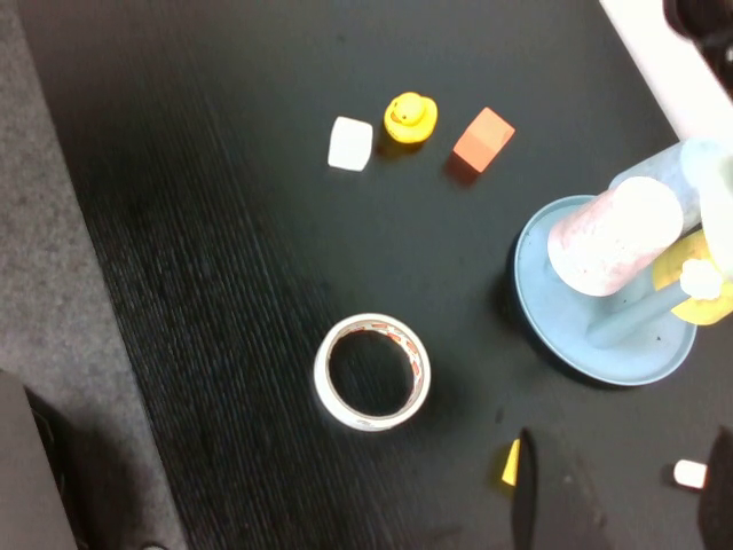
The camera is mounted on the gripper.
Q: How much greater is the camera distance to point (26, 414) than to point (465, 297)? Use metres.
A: 0.55
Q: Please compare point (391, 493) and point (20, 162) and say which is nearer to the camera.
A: point (391, 493)
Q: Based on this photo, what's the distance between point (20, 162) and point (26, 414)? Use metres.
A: 0.55
